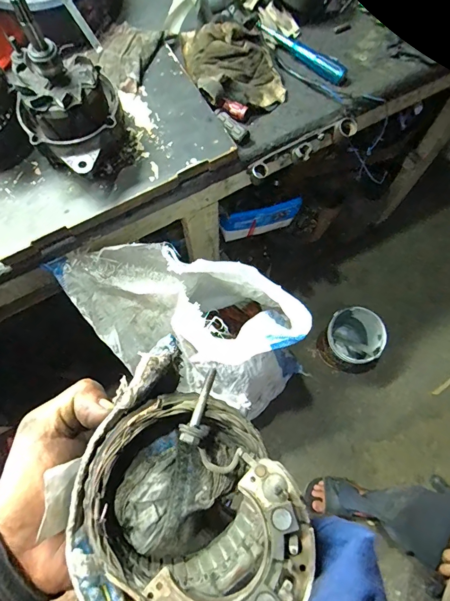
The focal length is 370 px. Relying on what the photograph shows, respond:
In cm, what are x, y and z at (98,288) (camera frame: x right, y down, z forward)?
(-21.7, -2.1, 63.8)

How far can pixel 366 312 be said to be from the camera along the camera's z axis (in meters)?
1.214

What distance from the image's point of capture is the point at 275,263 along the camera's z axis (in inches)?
49.99

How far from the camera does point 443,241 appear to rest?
155.1 cm

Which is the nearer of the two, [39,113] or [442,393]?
[39,113]

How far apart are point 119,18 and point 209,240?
1.452 feet

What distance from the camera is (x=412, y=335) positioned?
1347mm

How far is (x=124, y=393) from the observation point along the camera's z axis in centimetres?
21.6

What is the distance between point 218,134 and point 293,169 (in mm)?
406

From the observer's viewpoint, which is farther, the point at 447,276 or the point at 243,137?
the point at 447,276

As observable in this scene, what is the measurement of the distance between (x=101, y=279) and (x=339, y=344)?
100.3cm

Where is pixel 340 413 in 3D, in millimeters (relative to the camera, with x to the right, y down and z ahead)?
(391, 385, 1262)

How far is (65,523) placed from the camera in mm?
214

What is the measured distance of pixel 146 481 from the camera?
8.49 inches

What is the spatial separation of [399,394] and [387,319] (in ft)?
0.902

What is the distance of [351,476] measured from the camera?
4.069 feet

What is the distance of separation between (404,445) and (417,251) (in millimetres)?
772

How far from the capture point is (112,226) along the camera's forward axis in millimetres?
575

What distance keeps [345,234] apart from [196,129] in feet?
2.844

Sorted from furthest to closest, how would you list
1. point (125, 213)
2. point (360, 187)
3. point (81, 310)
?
point (360, 187) > point (81, 310) > point (125, 213)

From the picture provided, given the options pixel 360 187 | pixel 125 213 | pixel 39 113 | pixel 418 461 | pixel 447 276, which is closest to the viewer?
pixel 39 113

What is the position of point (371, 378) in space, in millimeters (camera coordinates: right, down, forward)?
(530, 281, 1342)

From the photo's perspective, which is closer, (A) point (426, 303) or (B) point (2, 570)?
(B) point (2, 570)
